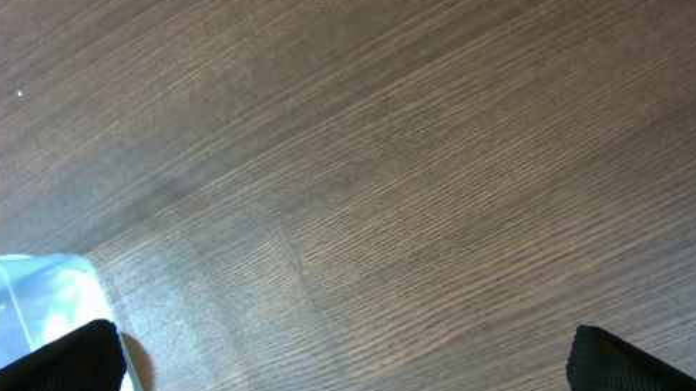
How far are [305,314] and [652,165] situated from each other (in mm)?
201

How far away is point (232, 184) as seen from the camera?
11.15 inches

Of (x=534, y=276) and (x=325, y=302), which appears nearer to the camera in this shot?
(x=534, y=276)

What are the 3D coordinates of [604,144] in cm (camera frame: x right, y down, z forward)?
(13.1, -2.6, 23.6)

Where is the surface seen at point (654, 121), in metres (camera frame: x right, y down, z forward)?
(0.154, -0.037, 0.231)

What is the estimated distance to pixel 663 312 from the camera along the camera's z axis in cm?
22.9

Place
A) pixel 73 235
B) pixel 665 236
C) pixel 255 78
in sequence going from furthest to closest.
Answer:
pixel 73 235
pixel 255 78
pixel 665 236

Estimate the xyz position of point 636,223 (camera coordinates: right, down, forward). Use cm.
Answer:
(14.5, 1.4, 23.2)

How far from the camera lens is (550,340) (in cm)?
24.0

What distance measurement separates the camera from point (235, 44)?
0.285 metres

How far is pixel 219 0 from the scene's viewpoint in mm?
288

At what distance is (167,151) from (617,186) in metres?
0.261

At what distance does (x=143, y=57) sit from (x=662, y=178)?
0.313 metres

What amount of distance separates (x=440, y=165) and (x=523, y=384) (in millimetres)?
122

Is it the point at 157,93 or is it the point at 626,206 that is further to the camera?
the point at 157,93

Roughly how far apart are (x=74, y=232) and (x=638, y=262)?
0.338 metres

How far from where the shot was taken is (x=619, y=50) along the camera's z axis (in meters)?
0.235

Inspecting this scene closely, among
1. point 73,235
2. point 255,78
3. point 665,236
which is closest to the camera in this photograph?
point 665,236

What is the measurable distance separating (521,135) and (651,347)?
122 mm

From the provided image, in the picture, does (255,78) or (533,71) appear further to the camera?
(255,78)

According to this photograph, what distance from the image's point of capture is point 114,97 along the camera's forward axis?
0.305 metres

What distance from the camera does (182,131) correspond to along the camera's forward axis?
0.292 meters

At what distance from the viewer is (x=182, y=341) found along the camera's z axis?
0.289m
